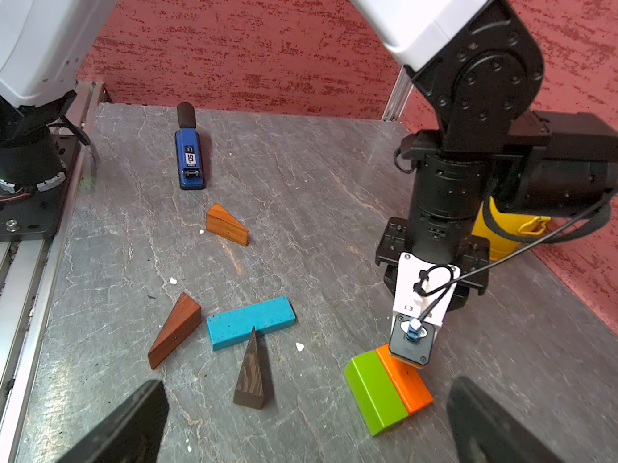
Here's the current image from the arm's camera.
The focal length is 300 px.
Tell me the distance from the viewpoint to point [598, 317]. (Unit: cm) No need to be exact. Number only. 47
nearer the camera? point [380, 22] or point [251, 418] point [380, 22]
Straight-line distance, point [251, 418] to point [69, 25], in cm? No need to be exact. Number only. 34
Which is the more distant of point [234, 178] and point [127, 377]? point [234, 178]
